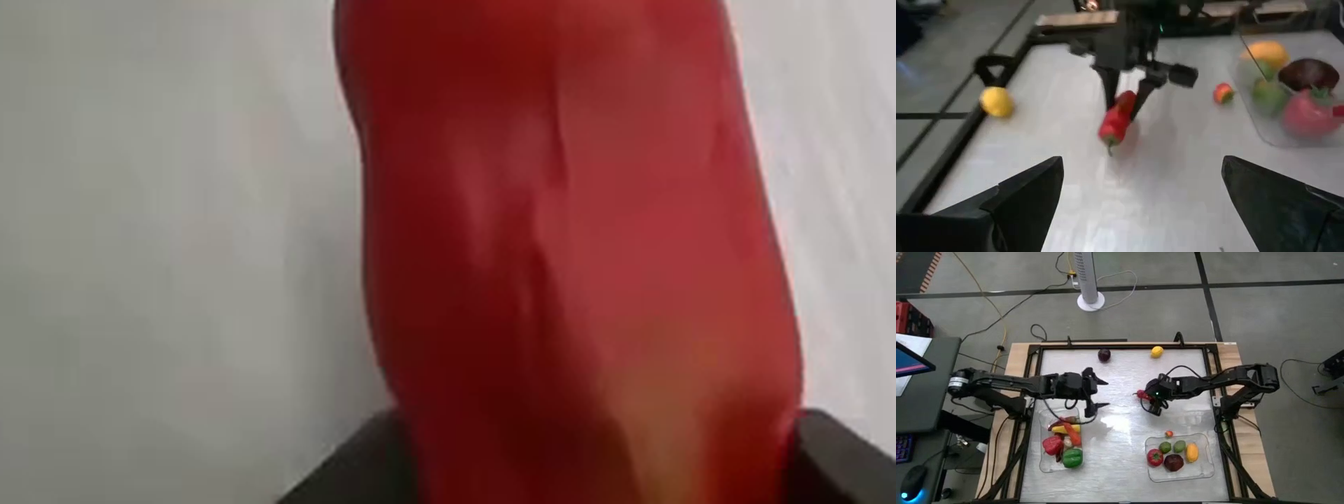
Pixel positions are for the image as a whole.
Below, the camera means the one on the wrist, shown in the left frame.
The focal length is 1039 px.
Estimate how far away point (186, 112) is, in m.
0.155
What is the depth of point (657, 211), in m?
0.092
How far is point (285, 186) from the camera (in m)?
0.155
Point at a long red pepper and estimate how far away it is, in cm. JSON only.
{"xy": [553, 218], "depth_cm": 8.8}
